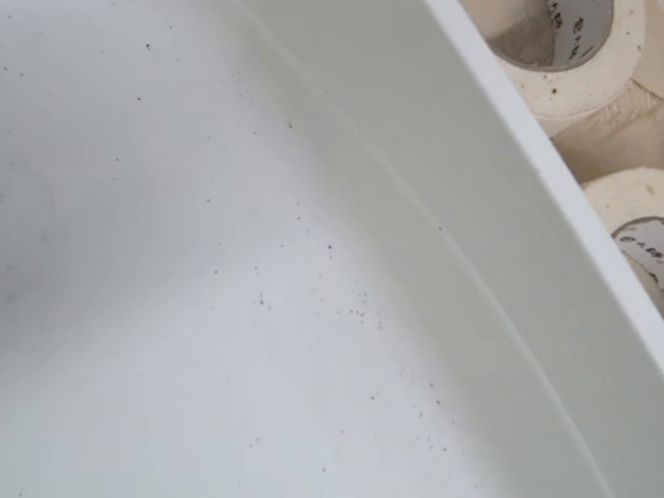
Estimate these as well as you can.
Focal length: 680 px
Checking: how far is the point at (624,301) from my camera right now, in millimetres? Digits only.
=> 172
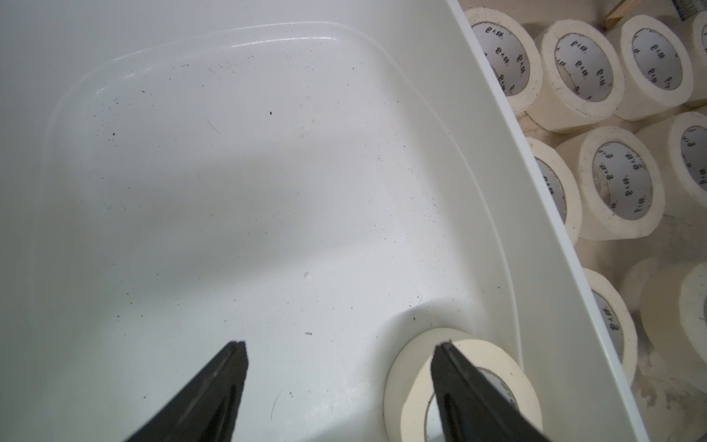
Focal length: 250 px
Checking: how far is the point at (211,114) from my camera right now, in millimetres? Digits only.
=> 213
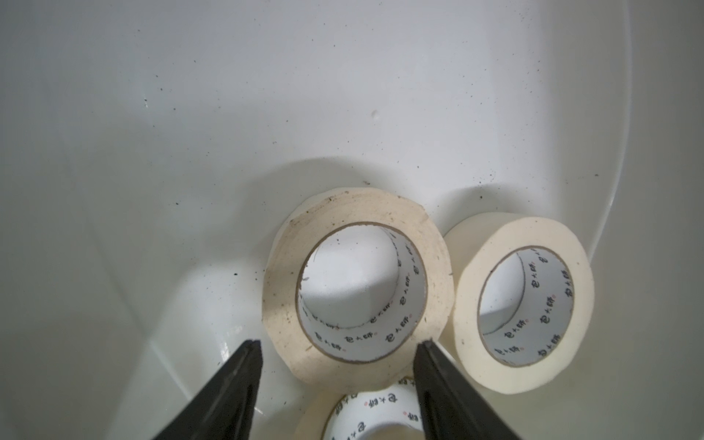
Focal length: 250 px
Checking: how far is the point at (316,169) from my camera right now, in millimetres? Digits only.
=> 162
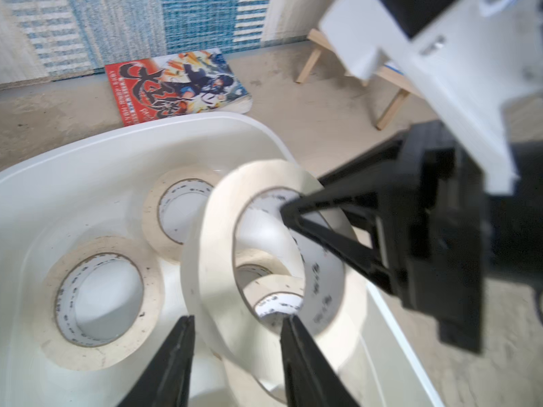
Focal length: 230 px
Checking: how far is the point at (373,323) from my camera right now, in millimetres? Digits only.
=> 248
